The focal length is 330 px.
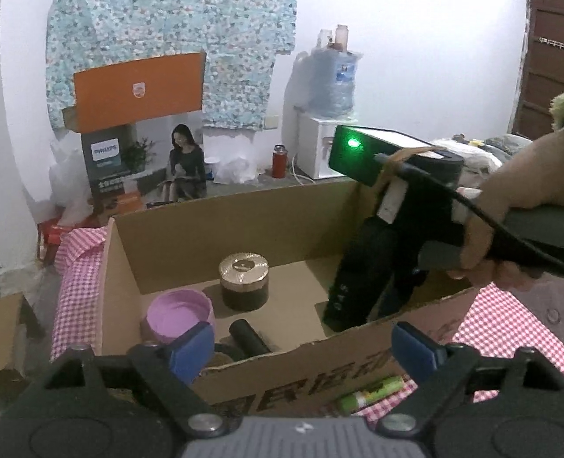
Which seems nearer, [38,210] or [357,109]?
[38,210]

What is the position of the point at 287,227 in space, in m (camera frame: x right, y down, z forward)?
(0.006, -0.002, 0.418)

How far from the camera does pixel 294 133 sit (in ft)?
6.49

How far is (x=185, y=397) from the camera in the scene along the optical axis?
68 mm

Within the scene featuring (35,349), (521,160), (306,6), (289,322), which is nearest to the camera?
(521,160)

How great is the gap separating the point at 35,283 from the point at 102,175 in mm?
545

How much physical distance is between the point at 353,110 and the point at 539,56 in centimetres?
215.3

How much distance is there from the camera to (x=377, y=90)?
6.500 feet

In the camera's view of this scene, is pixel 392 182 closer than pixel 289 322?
Yes

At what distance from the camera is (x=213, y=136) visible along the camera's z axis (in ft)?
5.99

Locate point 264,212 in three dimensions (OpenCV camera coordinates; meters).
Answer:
(-0.021, -0.020, 0.395)

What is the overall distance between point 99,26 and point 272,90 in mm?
1081

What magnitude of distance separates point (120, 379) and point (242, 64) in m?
1.88

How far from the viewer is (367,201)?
414 mm

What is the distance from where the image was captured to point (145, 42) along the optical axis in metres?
1.43

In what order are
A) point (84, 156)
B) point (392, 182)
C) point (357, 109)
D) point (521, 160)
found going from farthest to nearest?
point (357, 109) → point (84, 156) → point (392, 182) → point (521, 160)

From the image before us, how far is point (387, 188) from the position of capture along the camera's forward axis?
193 mm

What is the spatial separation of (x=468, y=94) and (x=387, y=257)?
2719mm

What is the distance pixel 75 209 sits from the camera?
4.101 ft

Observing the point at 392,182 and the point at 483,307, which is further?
the point at 483,307

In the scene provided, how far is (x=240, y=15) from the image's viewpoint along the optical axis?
1530 millimetres

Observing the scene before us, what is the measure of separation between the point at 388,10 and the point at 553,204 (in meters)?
2.18

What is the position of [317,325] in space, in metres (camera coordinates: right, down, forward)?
(0.039, 0.106, 0.349)
